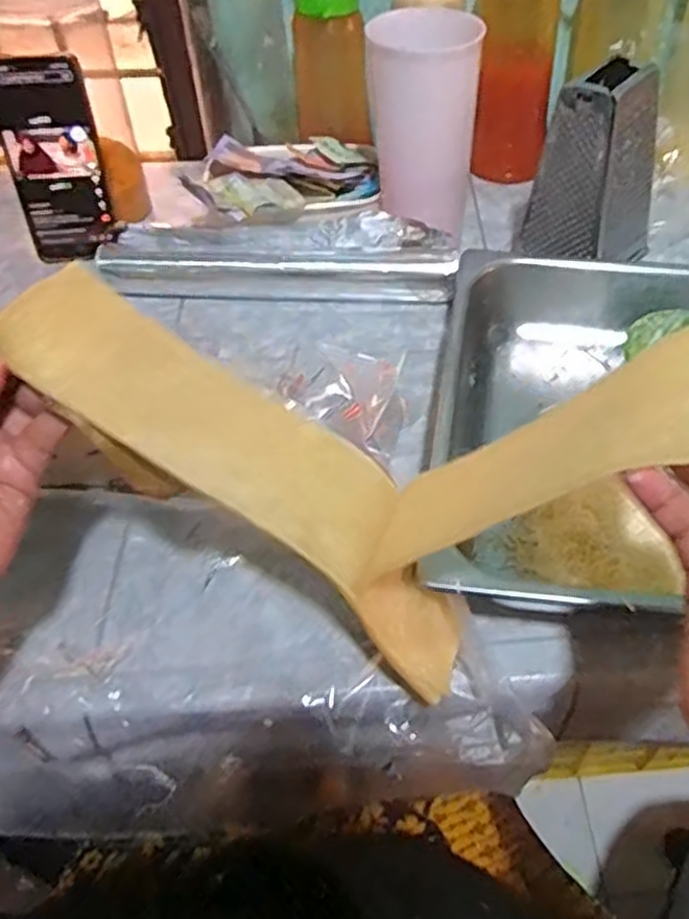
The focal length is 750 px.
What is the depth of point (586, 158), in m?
0.59
